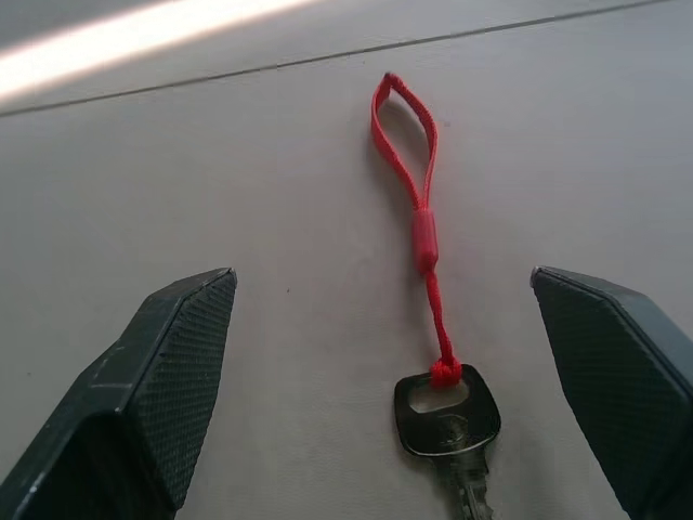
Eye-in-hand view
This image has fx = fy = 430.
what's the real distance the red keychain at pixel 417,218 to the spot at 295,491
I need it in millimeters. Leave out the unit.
78
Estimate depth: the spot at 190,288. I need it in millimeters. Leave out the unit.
80
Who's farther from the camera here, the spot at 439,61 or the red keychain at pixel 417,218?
spot at 439,61
